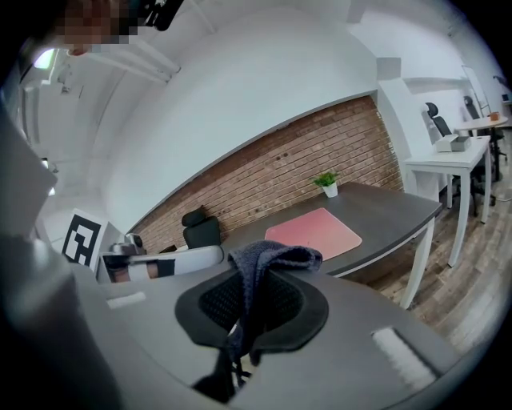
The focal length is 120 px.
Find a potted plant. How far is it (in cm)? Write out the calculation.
Position in the image: (326, 179)
Edge pixels: (314, 183), (336, 184)
Span in pixels = √((336 − 314)² + (184 − 183)²) = 22 px
True span ≈ 15.6 cm
Depth = focal length × true span / span in pixels = 120 × 15.6 / 22 = 85.1 cm
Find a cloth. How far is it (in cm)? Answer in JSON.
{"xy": [254, 258], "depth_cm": 9.4}
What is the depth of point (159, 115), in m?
1.032
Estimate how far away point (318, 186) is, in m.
0.988
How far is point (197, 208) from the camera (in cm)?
132.9
